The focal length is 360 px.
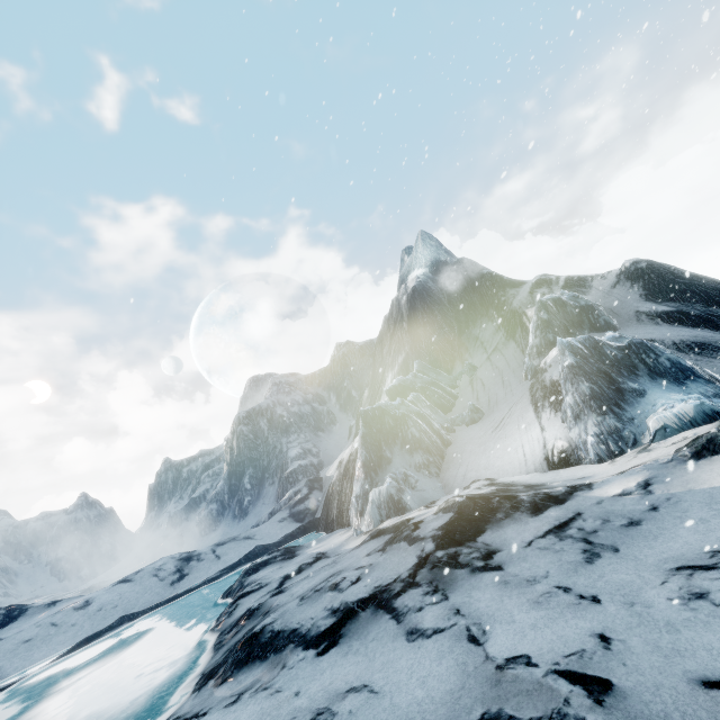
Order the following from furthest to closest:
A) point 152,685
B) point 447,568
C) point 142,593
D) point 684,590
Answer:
1. point 142,593
2. point 152,685
3. point 447,568
4. point 684,590

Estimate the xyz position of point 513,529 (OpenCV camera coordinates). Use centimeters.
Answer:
(430, 474, 1008)

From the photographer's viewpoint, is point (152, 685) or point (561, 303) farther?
point (561, 303)

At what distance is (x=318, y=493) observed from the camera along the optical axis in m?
44.9

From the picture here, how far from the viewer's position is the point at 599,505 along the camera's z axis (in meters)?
9.76

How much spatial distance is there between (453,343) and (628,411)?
25097mm

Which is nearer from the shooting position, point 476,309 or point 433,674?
point 433,674

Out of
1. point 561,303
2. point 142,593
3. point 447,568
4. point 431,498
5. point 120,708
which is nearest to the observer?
point 447,568

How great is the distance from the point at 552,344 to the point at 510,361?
6683 mm

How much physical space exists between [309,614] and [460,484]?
12.5 m

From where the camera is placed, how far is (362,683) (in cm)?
633

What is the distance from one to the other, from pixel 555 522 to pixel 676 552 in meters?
3.12

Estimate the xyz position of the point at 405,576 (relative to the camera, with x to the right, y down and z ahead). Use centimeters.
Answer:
(119, 565, 939)

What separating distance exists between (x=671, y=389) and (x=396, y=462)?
49.4ft

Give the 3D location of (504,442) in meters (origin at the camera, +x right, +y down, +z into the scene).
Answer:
(8.59, 4.91, 21.39)

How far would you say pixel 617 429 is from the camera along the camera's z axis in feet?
50.5

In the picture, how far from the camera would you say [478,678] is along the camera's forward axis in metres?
5.18

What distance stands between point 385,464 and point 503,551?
52.4ft

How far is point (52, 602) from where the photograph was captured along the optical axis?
32562 millimetres

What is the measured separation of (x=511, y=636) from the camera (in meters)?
5.86

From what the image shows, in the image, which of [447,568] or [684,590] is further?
[447,568]

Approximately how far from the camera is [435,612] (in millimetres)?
7512

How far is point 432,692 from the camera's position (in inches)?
211
